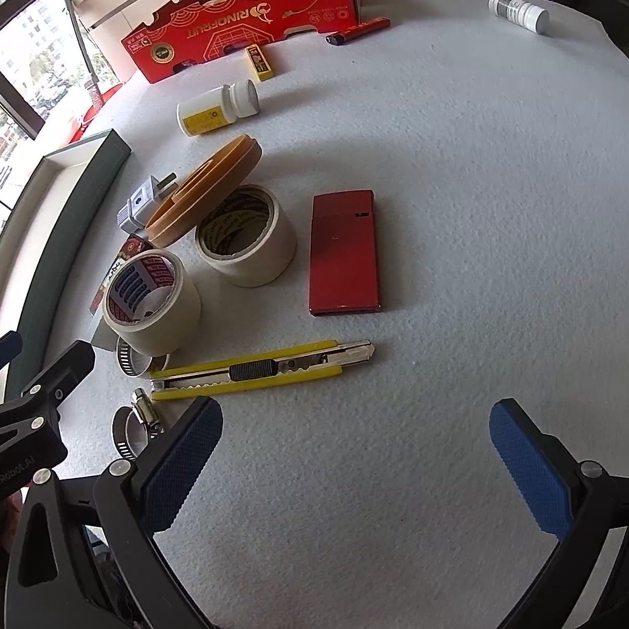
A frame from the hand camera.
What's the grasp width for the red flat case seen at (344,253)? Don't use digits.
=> three centimetres
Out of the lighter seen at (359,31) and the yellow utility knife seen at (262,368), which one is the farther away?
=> the lighter
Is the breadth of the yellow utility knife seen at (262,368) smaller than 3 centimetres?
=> yes
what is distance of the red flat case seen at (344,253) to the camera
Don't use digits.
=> sixteen centimetres
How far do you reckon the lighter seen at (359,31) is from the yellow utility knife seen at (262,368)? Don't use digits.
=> thirty-three centimetres
